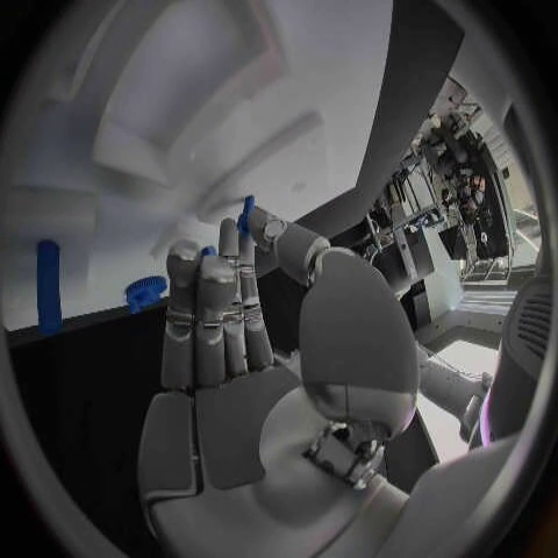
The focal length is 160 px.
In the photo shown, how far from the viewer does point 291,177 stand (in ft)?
0.41

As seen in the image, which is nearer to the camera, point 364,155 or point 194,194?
point 194,194

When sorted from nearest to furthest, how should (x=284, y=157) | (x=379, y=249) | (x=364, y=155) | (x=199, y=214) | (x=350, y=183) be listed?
(x=284, y=157) < (x=199, y=214) < (x=364, y=155) < (x=350, y=183) < (x=379, y=249)

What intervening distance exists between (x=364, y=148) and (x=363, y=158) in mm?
33

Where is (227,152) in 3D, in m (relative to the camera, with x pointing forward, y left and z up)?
(0.082, 0.029, 0.062)

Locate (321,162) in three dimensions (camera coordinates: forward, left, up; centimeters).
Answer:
(12.1, -4.2, 8.3)

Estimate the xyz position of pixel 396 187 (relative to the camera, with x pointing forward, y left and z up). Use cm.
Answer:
(103.1, -106.6, 63.4)

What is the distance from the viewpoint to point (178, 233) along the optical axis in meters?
0.12

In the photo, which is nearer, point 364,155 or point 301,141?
point 301,141

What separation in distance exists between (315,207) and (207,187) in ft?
0.59

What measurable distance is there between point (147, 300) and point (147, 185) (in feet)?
0.55

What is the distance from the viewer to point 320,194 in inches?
7.53

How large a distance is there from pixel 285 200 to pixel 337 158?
66mm

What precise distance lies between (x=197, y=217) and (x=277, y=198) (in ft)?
0.26

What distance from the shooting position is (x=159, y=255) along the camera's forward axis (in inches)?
5.18

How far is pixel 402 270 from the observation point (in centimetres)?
97.6

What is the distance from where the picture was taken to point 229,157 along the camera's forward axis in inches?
3.39

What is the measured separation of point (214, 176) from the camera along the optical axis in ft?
0.31

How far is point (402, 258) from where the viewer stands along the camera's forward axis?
963 mm

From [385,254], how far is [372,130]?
1218 mm

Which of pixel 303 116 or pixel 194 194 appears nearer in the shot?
pixel 303 116

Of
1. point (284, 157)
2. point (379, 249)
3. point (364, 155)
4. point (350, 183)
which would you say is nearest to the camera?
point (284, 157)

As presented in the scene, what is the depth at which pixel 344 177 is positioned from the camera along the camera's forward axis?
17.1 cm
